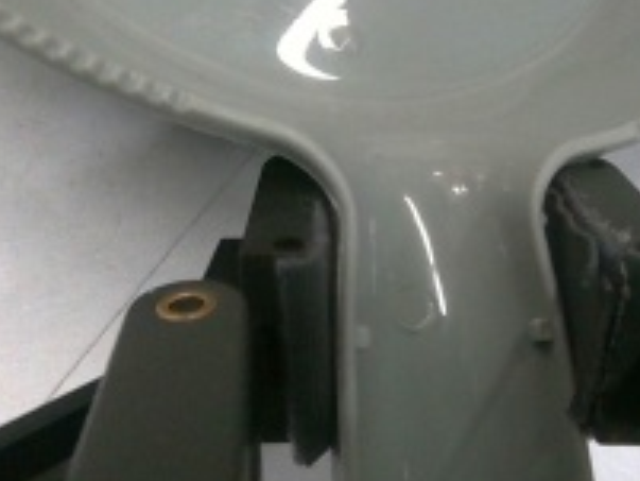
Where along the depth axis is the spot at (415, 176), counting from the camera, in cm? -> Around 10.1cm.
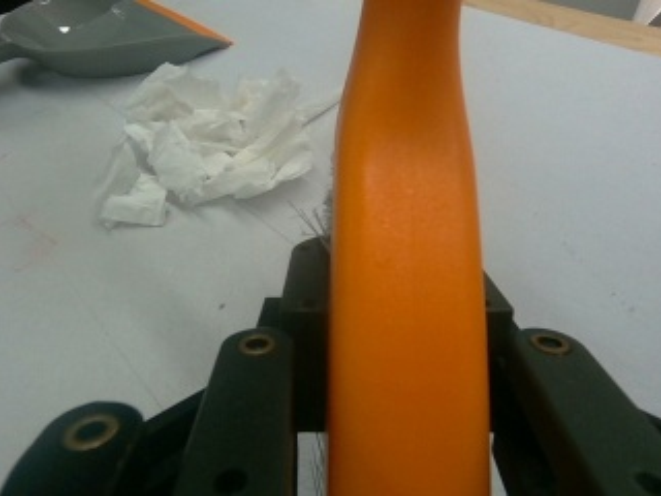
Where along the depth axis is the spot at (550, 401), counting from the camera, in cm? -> Around 6.0cm.
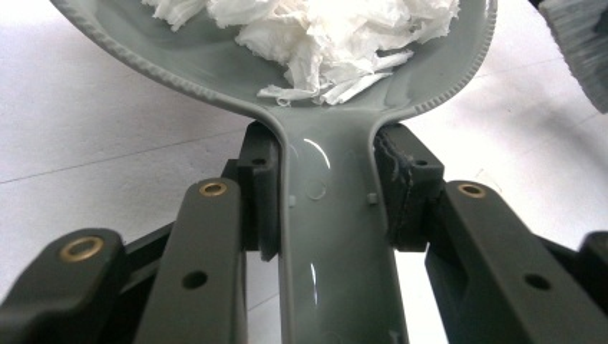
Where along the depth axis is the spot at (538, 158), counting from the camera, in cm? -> Around 29.6cm.
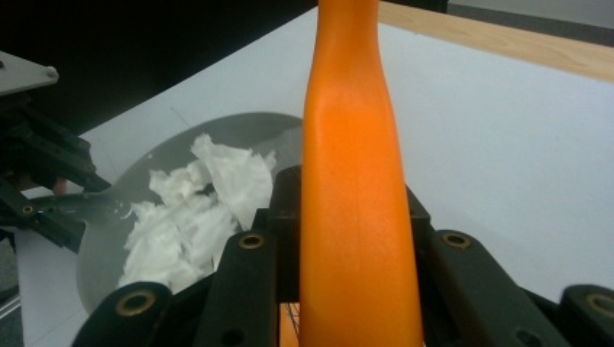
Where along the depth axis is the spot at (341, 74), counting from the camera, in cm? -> Around 8.8cm.
